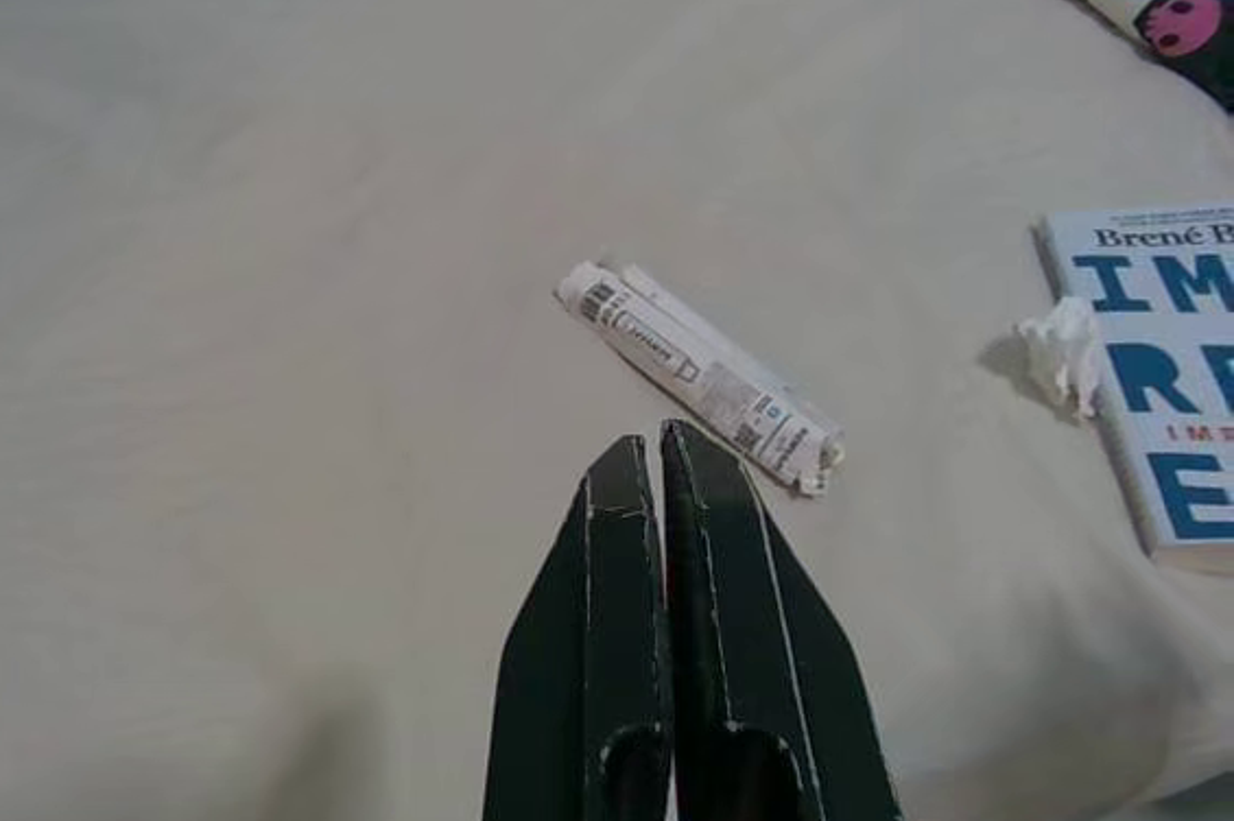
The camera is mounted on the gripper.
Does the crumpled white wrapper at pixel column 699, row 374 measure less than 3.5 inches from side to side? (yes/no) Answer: Yes.
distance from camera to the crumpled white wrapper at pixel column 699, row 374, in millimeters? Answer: 380 millimeters.
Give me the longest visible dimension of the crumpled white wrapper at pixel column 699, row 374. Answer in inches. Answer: 5.8 inches.
